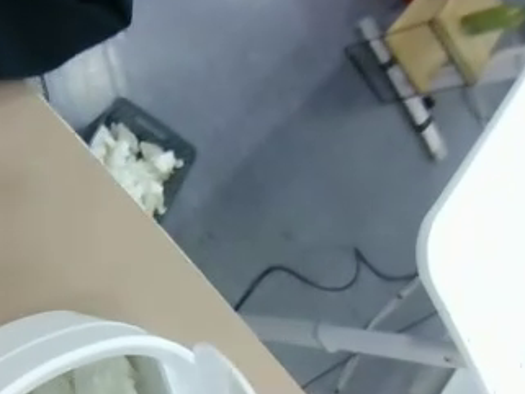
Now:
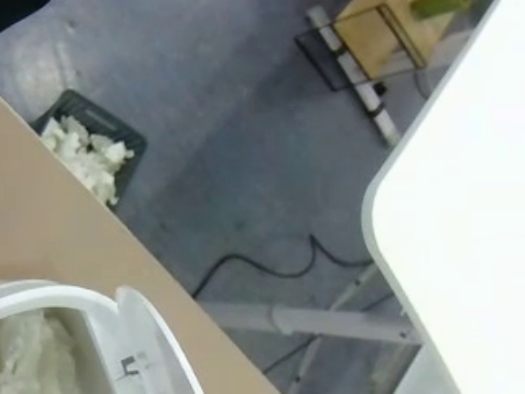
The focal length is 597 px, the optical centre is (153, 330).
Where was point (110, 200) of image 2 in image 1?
[158, 209]
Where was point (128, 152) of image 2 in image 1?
[177, 162]
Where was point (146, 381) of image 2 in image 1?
out of view
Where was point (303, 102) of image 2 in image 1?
[351, 113]
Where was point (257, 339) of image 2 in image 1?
[300, 354]
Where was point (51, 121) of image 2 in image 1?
[101, 129]
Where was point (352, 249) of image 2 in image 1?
[396, 263]
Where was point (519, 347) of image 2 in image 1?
out of view
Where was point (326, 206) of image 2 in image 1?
[371, 219]
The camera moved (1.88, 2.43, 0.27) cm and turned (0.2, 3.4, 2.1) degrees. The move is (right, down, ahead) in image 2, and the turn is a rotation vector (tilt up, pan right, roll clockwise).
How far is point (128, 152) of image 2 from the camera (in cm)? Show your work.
Match in image 1: (177, 162)
Lens distortion: too large to triangulate
Estimated depth ≈ 126.6 cm
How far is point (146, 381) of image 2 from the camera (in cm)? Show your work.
Match in image 1: out of view, so can't triangulate
Estimated depth ≈ 27.9 cm
